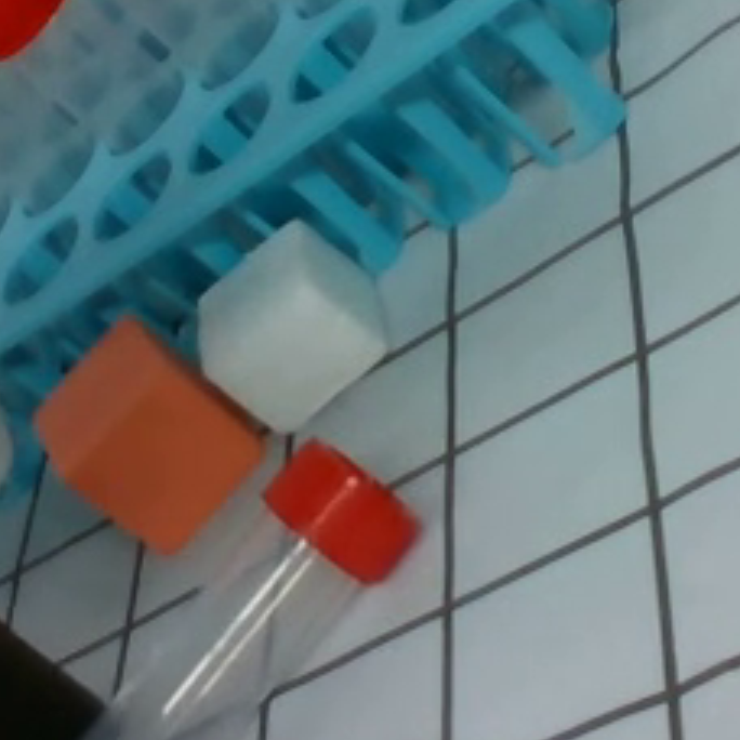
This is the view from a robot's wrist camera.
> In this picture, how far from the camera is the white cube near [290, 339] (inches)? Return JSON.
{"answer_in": 17.3}
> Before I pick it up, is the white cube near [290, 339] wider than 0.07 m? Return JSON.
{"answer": false}
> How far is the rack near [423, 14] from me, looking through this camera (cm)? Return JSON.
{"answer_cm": 43.8}
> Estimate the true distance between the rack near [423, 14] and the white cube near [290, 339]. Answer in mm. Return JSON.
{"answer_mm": 79}
